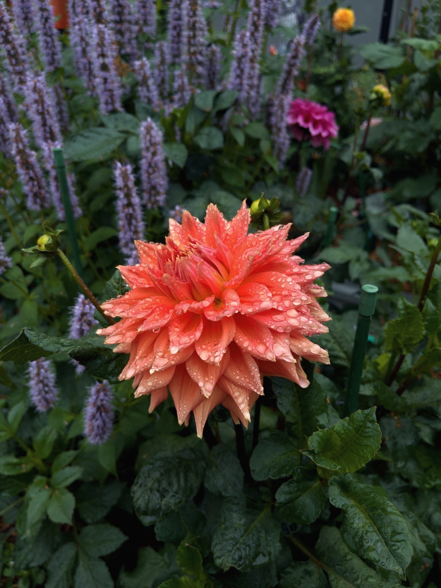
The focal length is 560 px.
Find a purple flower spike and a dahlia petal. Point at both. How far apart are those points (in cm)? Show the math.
Purple flower spike: at (128, 212), depth ~ 69.5 cm
Dahlia petal: at (184, 393), depth ~ 40.8 cm
Difference across the image ~ 19.4 cm
Depth difference = 69.5 - 40.8 = 28.7 cm
Straight-line distance = sqrt(difference across the image**2 + depth difference**2) = sqrt(19.4**2 + 28.7**2) = 34.6 cm
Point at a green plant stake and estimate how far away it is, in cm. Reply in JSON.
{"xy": [360, 347], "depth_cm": 49.4}
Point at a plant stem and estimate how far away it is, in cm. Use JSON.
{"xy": [83, 286], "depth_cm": 45.8}
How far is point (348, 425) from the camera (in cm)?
44.2
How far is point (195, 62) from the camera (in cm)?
89.4
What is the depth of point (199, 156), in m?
0.87
